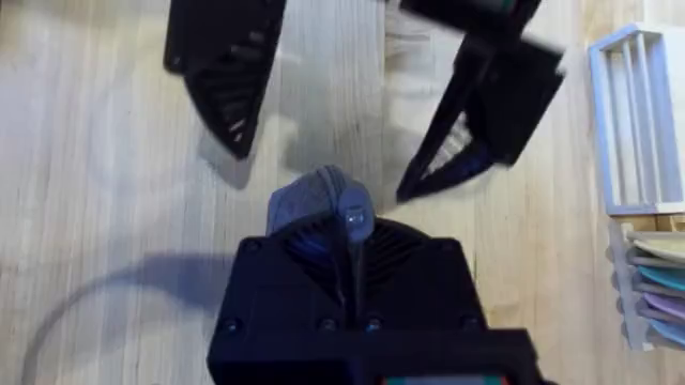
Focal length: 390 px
(1) How do the white slatted box at pixel [634, 118] and the point at [131, 54] compare, which is closer to the camera?
Solution: the point at [131, 54]
(2) Less than 4 inches between the lens and the point at [19, 221]?
Solution: No
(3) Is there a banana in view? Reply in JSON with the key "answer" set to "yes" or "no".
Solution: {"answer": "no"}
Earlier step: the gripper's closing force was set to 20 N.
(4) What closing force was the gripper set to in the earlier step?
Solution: The closing force was set to 20 N.
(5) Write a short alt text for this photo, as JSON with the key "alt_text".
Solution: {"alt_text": "Black gripper fingers above a light wooden surface, with a grey object below and a white rack at the right"}
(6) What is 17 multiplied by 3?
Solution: 17 multiplied by 3 is 51.
(7) For this image, determine the depth of the point at [108, 290]. A rough figure will do.
Solution: It's 11 inches away.
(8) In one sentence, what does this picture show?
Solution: It shows a black gripper over a pale wooden surface with a greyish object near its center and white slatted racks, one holding colorful plate-like items, along the right side.
